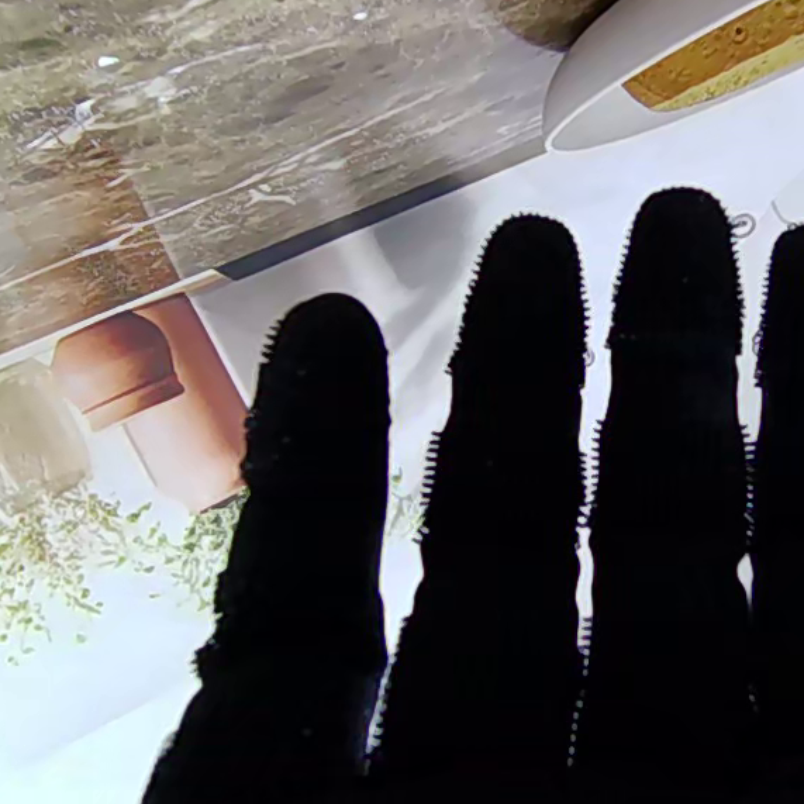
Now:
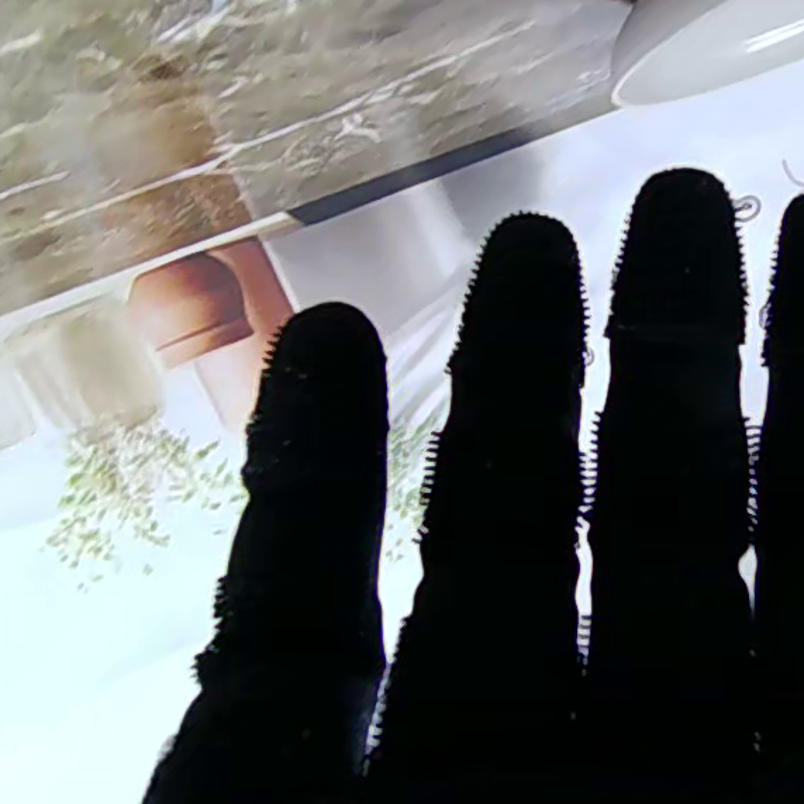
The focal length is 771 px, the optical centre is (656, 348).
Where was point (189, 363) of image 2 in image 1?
[117, 425]
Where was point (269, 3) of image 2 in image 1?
[139, 108]
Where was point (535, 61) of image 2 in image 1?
[445, 123]
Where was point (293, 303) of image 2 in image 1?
[226, 355]
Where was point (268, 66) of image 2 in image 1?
[153, 158]
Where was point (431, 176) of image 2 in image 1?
[361, 226]
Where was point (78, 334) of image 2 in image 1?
out of view
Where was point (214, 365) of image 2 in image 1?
[143, 425]
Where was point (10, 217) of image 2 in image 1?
out of view
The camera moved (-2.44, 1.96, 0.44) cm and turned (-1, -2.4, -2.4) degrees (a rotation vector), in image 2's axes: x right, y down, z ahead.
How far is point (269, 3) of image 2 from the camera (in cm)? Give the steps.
Match in image 1: (139, 108)
Lens distortion: small
Corrected for the turn = (139, 108) rotated by (1, 2.4, 2.4) degrees = (192, 79)
Parallax in x = 192 - 269 = -77 px
Pixels from centre = 192 - 656 = -464 px
Depth = (focal length * move right - pixels from centre * move ahead) / parallax = (771 * (-2.44) - (-464) * 0.44) / (-77) = (-1881.24 - (-204.16)) / (-77) = -1677.08 / (-77) = 21.8 cm
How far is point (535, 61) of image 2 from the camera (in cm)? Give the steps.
Match in image 1: (445, 123)
Lens distortion: small
Corrected for the turn = (445, 123) rotated by (1, 2.4, 2.4) degrees = (488, 103)
Parallax in x = 488 - 535 = -47 px
Pixels from centre = 488 - 656 = -168 px
Depth = (focal length * move right - pixels from centre * move ahead) / parallax = (771 * (-2.44) - (-168) * 0.44) / (-47) = (-1881.24 - (-73.92)) / (-47) = -1807.32 / (-47) = 38.5 cm
